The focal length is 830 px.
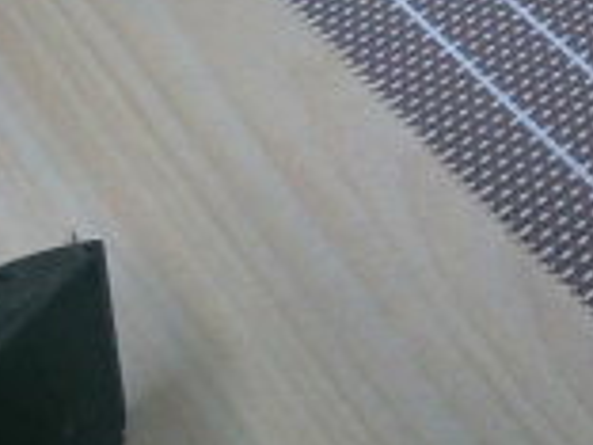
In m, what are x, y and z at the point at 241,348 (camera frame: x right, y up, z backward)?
(-0.006, -0.015, -0.104)

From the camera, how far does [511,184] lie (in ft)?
0.352

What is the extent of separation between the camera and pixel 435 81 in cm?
11.6

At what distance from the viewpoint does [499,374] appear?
0.318 feet

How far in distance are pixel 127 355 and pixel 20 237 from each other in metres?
0.023

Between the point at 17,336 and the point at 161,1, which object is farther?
the point at 161,1

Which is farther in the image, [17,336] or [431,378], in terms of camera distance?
[431,378]

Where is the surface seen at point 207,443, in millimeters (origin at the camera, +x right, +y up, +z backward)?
(-10, -26, -100)

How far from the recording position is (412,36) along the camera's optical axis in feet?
0.395

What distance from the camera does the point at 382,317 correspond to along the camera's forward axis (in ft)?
0.336

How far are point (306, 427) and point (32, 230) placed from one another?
0.151 ft

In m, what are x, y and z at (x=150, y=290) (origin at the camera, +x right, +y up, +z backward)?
(-0.018, -0.009, -0.110)

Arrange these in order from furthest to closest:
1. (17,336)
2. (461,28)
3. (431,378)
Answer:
(461,28) > (431,378) > (17,336)

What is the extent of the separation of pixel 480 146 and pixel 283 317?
35 mm

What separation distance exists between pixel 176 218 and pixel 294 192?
16mm

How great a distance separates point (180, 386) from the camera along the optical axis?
103 mm

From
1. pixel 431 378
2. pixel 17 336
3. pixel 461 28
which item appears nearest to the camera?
pixel 17 336

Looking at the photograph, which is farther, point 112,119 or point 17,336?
point 112,119

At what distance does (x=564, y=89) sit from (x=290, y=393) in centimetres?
5.6

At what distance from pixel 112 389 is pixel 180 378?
0.050 ft

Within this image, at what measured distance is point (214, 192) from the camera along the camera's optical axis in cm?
11.4

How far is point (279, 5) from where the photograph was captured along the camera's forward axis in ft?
0.415

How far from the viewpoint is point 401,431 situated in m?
0.096
